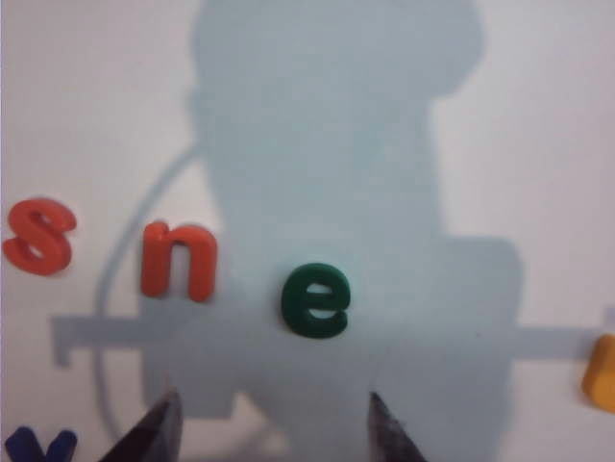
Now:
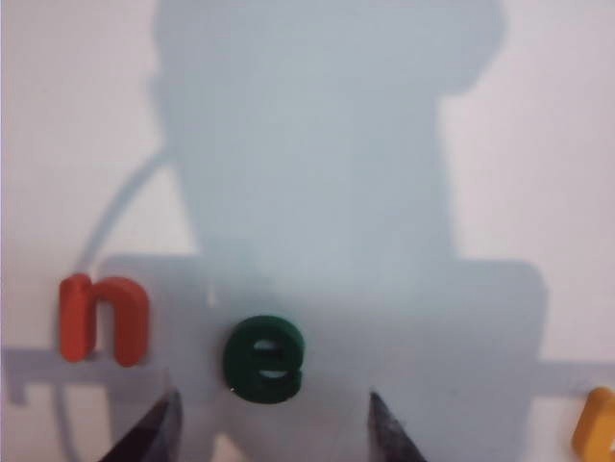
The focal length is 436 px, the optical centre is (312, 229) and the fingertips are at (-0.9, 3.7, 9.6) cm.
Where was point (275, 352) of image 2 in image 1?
[325, 294]
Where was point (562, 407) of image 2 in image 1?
[572, 355]
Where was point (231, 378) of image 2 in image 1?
[287, 315]
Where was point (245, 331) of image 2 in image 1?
[300, 275]
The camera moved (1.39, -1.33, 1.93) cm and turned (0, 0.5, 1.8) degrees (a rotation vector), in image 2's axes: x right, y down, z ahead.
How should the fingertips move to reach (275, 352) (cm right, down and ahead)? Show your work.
In image 1: (325, 294)
Lens distortion: small
Corrected for the turn = (325, 294) rotated by (0, -0.5, -1.8) degrees = (323, 294)
Disparity in y = 294 - 352 = -58 px
Pixels from centre = 294 - 229 = 65 px
Depth = (focal length * move down - pixels from centre * move ahead) / disparity = (436 * (-1.33) - 65 * 1.93) / (-58) = (-579.88 - 125.45) / (-58) = -705.33 / (-58) = 12.2 cm
Right of the camera = (x - centre x) * depth / focal length = (275 - 312) * 12.2 / 436 = -1.0 cm
Down from the camera = (y - centre y) * depth / focal length = (352 - 229) * 12.2 / 436 = 3.4 cm
Offset = (right, down, depth) - fingertips = (-1.0, 3.4, 12.2) - (-0.9, 3.7, 9.6) = (-0.1, -0.3, 2.6) cm
Would closing now pinch that exact spot? no
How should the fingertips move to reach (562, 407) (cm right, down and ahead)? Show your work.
In image 1: (572, 355)
Lens distortion: small
Corrected for the turn = (572, 355) rotated by (0, -0.5, -1.8) degrees = (571, 346)
Disparity in y = 346 - 407 = -61 px
Pixels from centre = 346 - 229 = 117 px
Depth = (focal length * move down - pixels from centre * move ahead) / disparity = (436 * (-1.33) - 117 * 1.93) / (-61) = (-579.88 - 225.81) / (-61) = -805.69 / (-61) = 13.2 cm
Right of the camera = (x - centre x) * depth / focal length = (562 - 312) * 13.2 / 436 = 7.6 cm
Down from the camera = (y - centre y) * depth / focal length = (407 - 229) * 13.2 / 436 = 5.4 cm
Offset = (right, down, depth) - fingertips = (7.6, 5.4, 13.2) - (-0.9, 3.7, 9.6) = (8.5, 1.7, 3.6) cm
Would closing now pinch that exact spot? no
